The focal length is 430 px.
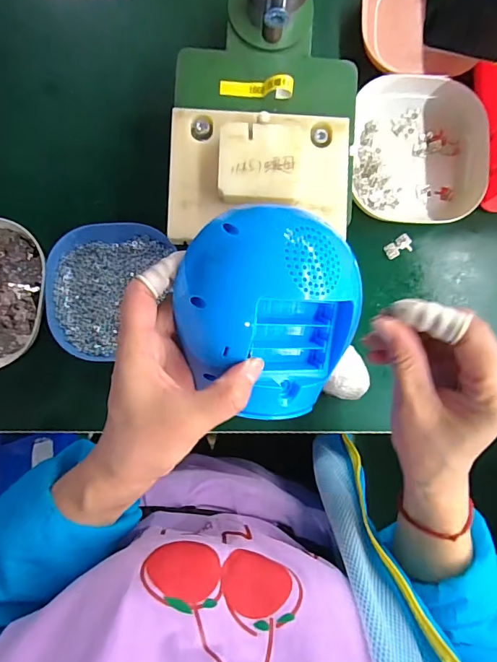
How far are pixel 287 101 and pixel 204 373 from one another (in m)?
0.261

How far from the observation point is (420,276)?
1.482 feet

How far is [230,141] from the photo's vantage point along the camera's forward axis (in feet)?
1.132

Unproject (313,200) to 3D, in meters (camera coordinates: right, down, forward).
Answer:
(0.054, -0.109, 0.364)

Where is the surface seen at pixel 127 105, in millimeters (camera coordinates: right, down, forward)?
(-124, -231, 454)

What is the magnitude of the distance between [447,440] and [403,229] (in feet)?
0.857

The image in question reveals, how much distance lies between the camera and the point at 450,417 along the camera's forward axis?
253mm

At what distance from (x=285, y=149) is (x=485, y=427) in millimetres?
247

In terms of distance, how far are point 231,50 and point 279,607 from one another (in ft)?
1.441

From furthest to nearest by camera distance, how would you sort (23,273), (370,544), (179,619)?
(23,273) → (370,544) → (179,619)

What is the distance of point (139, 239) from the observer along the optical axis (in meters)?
0.431

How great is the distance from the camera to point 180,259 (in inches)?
11.15

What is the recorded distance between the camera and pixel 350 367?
15.52 inches

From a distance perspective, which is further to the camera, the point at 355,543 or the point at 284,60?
the point at 284,60

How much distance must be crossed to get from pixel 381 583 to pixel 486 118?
428 mm

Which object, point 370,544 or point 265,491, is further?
point 265,491

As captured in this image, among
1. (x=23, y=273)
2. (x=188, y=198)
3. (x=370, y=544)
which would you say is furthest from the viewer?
(x=23, y=273)

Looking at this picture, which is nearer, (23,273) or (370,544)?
(370,544)

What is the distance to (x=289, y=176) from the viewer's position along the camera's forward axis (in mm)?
347

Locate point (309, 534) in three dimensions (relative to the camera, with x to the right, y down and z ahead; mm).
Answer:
(61, 203, 421)

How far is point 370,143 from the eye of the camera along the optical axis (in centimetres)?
45.0

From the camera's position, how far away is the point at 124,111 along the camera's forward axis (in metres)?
0.454

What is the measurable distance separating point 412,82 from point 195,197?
0.254 meters
